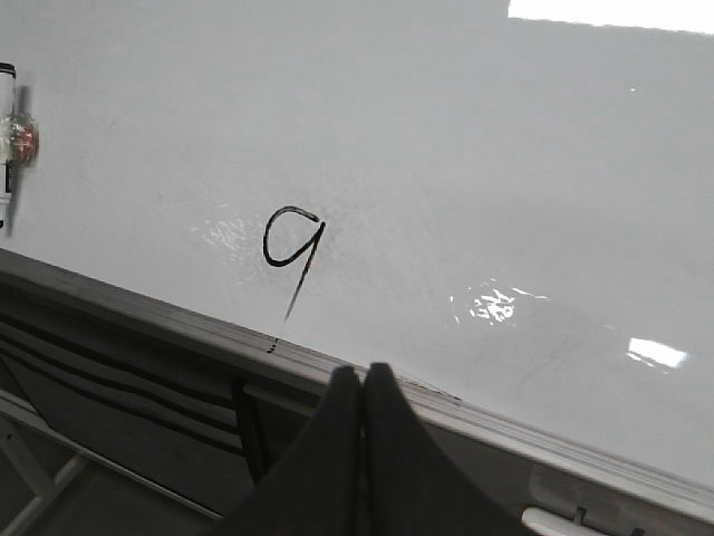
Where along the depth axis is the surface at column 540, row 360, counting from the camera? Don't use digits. Thirty-two centimetres.
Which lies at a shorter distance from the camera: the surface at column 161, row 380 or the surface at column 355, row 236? The surface at column 355, row 236.
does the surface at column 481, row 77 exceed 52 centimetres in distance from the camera No.
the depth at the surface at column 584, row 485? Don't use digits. Thirty-two centimetres.
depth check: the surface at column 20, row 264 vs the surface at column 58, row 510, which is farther The surface at column 58, row 510.
